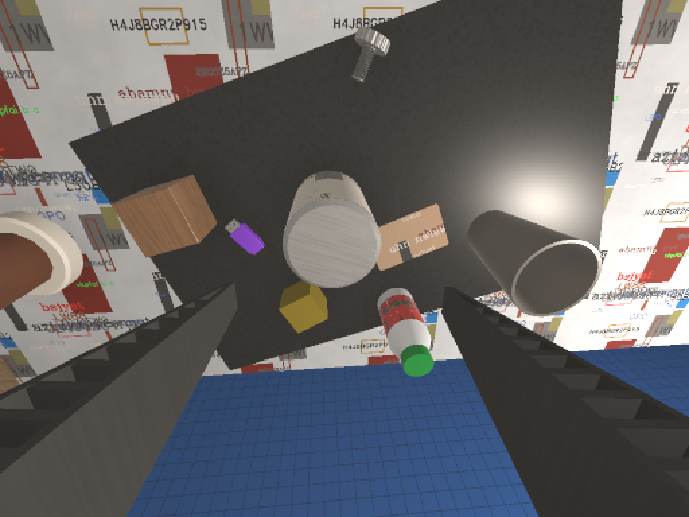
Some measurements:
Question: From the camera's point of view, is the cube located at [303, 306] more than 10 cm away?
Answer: yep

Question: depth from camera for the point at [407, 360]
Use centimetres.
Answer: 28.3 cm

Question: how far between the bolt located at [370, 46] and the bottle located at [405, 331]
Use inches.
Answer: 10.1 in

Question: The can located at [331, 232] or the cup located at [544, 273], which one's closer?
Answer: the can

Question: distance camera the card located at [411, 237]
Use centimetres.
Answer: 33.9 cm

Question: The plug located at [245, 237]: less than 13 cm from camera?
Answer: nope

